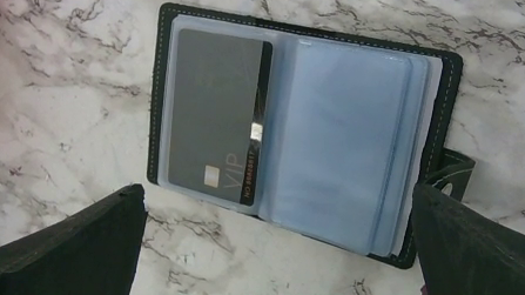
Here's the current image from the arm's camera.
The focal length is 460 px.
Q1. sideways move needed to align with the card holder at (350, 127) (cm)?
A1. I'd say 3.2cm right.

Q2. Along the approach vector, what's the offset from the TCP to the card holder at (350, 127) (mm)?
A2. 60mm more.

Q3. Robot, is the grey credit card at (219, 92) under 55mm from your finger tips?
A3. No

